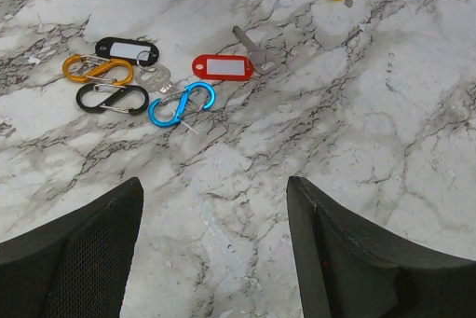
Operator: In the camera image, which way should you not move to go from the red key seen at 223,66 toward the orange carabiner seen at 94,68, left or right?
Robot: Right.
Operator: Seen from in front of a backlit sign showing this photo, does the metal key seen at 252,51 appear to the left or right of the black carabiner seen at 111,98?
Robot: Right.
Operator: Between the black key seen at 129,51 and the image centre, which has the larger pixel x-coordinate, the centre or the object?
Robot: The centre.
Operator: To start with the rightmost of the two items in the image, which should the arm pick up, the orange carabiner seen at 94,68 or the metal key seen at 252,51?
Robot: The metal key.
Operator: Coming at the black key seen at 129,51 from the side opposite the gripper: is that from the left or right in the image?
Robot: Left.
